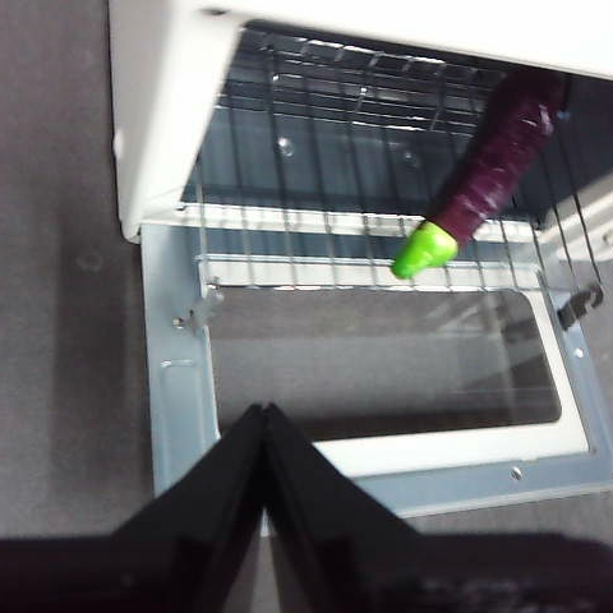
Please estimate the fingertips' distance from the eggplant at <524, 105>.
About 283 millimeters.
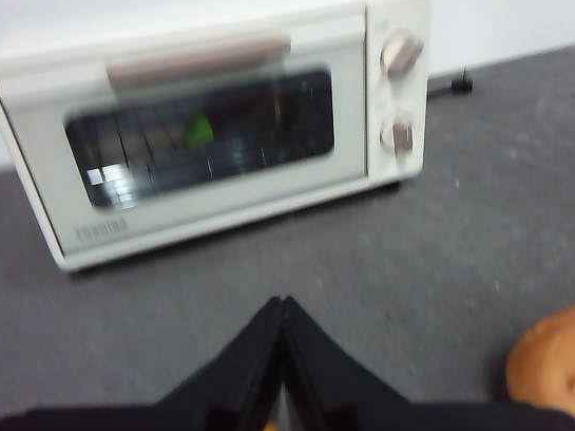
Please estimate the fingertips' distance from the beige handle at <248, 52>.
About 274 millimeters.
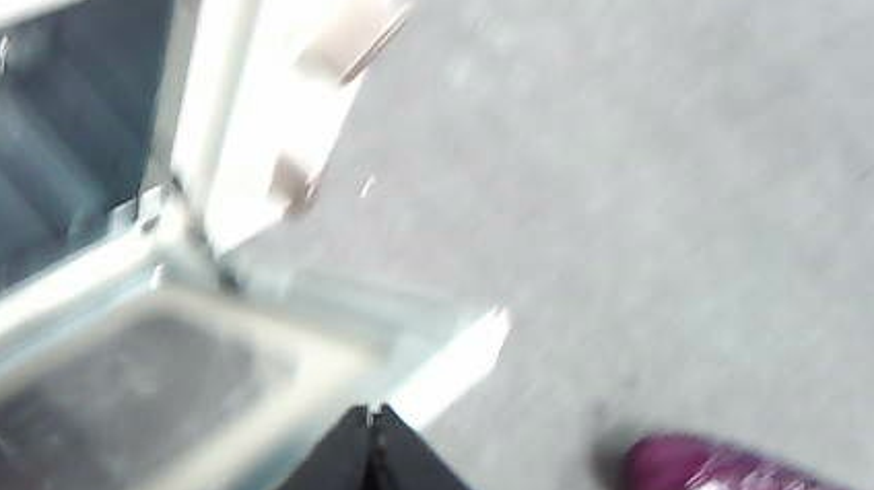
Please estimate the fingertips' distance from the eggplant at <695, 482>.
About 302 millimeters.
